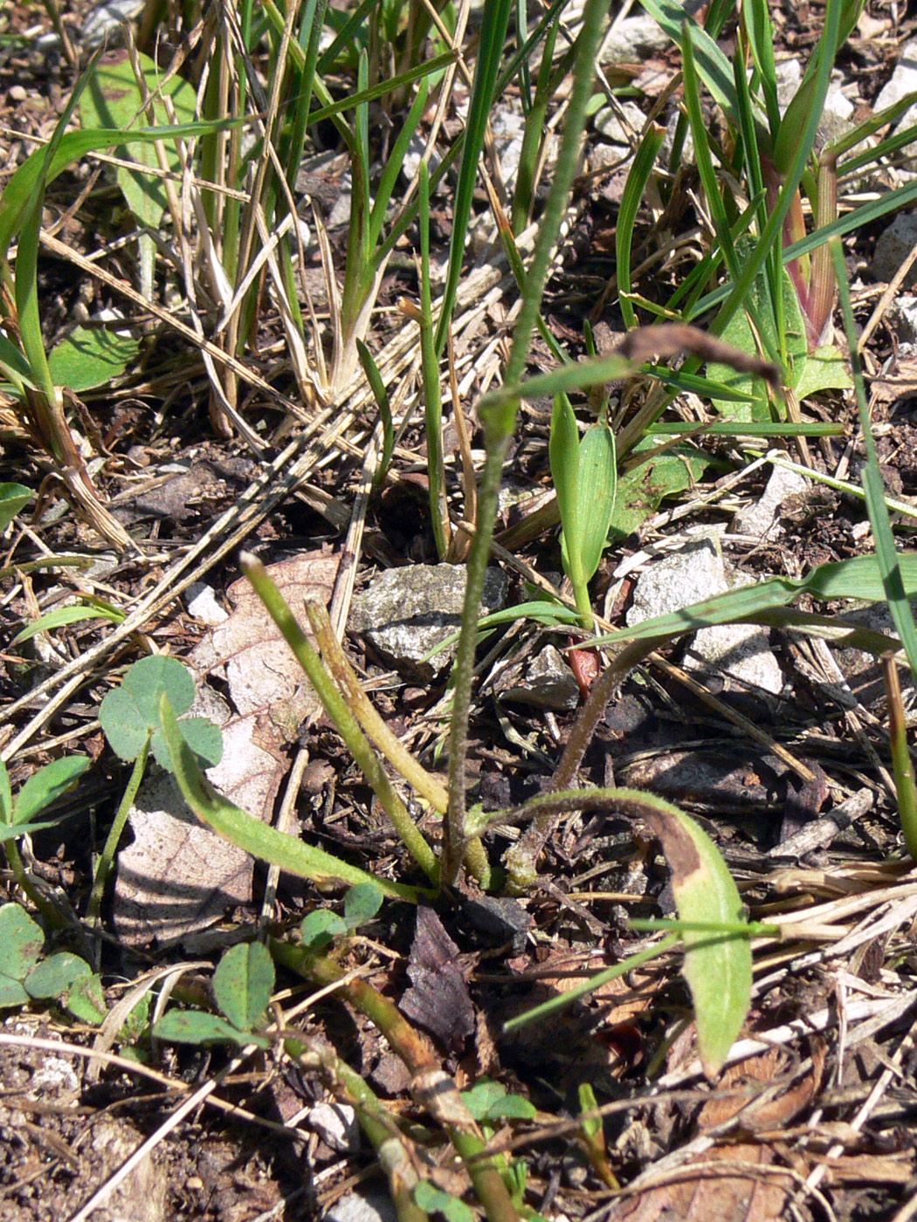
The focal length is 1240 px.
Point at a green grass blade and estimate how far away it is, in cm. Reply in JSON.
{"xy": [260, 831], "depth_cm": 15.9}
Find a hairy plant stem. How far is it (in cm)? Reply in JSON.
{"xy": [340, 717], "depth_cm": 15.5}
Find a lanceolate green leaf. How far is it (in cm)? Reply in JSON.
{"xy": [705, 907], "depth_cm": 14.1}
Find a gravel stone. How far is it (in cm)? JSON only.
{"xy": [418, 614], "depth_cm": 20.3}
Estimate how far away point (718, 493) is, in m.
0.211
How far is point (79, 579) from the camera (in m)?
0.208
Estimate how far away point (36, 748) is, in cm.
19.3
